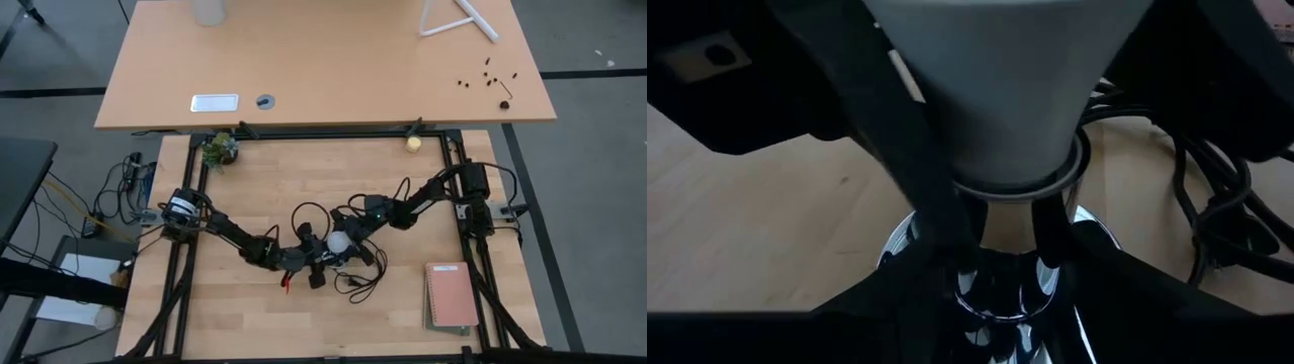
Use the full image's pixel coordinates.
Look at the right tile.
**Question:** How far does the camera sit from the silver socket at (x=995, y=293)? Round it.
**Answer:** Approximately 4 in

